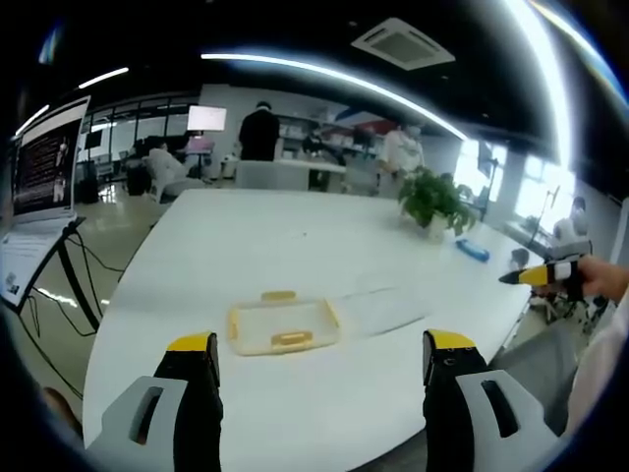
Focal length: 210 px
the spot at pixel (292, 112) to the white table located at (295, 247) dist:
4569 millimeters
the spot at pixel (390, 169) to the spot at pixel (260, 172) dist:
1087 millimeters
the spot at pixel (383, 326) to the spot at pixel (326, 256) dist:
266 millimeters
